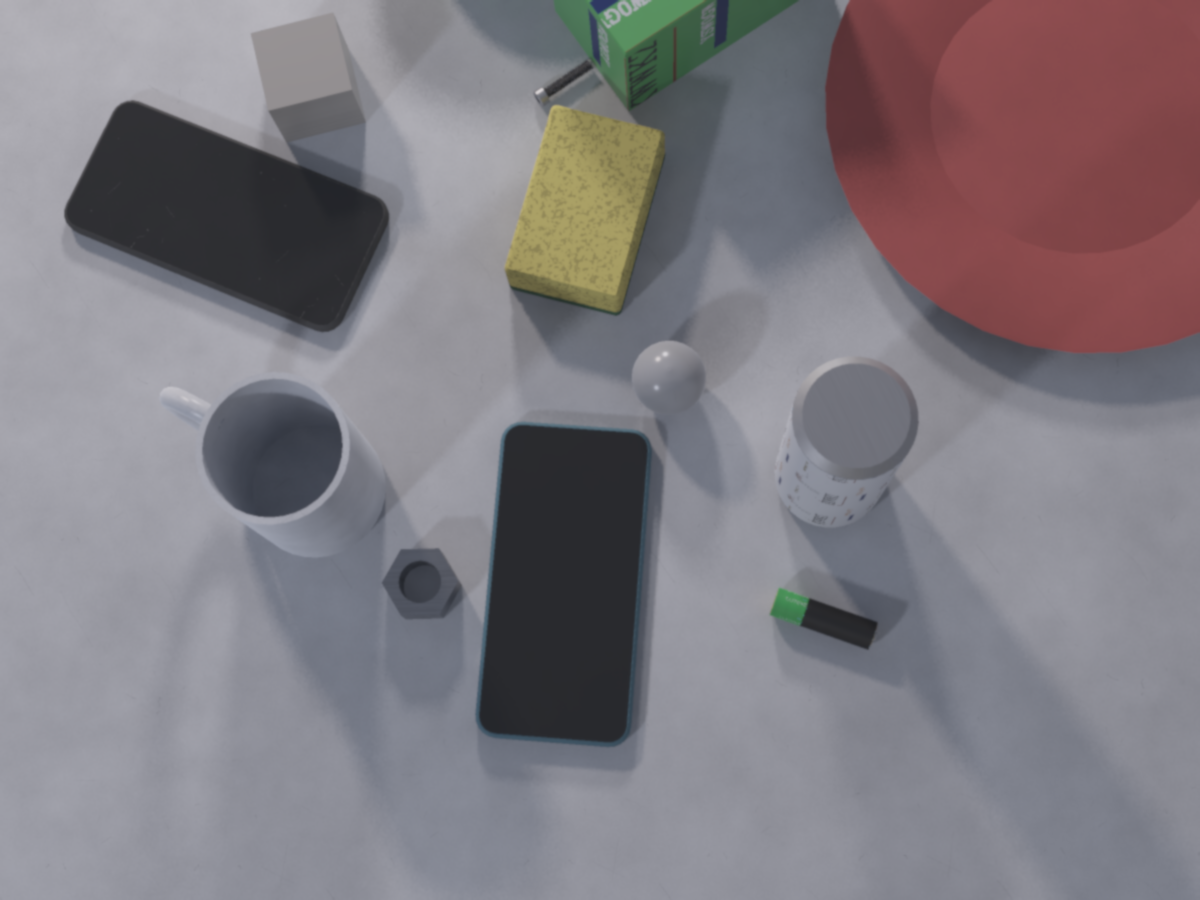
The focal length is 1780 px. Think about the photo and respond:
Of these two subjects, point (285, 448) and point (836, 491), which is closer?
point (836, 491)

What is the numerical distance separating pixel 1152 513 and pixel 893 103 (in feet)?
0.791

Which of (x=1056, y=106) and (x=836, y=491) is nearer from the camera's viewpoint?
(x=836, y=491)

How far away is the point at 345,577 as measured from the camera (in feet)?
2.862

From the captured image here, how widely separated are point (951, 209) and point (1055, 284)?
0.064 m

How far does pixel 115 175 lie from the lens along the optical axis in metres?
0.911

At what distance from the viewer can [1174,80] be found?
0.903 m

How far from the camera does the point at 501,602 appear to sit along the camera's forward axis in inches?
33.80

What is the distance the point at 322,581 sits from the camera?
87.2 cm

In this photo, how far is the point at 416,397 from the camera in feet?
2.917

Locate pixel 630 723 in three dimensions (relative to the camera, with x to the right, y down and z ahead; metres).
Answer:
(0.014, 0.130, 0.846)

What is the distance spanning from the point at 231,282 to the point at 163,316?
4.0 centimetres

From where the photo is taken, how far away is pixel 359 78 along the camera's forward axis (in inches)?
36.41

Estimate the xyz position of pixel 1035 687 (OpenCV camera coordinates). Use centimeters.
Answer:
(20.8, 11.3, 84.9)

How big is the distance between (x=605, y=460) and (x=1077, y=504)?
231mm

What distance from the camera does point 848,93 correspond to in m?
0.897

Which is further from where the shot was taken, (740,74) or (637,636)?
(740,74)
